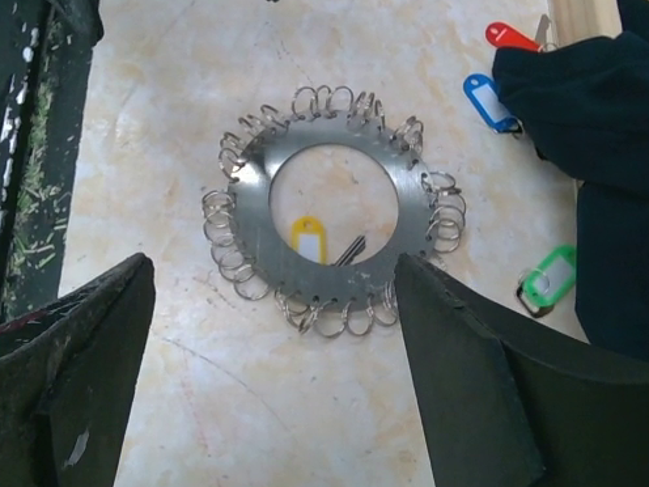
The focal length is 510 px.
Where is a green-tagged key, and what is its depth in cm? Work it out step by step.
Position in the image: (548, 283)
Edge pixels: (538, 266), (565, 293)
Apparent size = √((565 − 538)² + (293 − 266)²) = 38 px
Physical size ≈ 2.4 cm
Depth = focal length × physical size / apparent size = 510 × 2.4 / 38 = 32.2 cm
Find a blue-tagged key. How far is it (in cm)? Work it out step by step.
Position in the image: (479, 87)
Edge pixels: (470, 74), (508, 131)
Apparent size = √((508 − 470)² + (131 − 74)²) = 69 px
Physical size ≈ 5.1 cm
Depth = focal length × physical size / apparent size = 510 × 5.1 / 69 = 37.7 cm
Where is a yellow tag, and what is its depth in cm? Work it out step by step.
Position in the image: (308, 231)
Edge pixels: (309, 216), (309, 259)
Apparent size = 259 − 216 = 43 px
Physical size ≈ 2.8 cm
Depth = focal length × physical size / apparent size = 510 × 2.8 / 43 = 33.2 cm
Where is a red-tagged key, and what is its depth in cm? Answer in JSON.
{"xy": [503, 36], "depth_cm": 39.3}
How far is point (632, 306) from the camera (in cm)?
26.1
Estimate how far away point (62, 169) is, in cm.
35.7
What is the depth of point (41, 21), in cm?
38.0
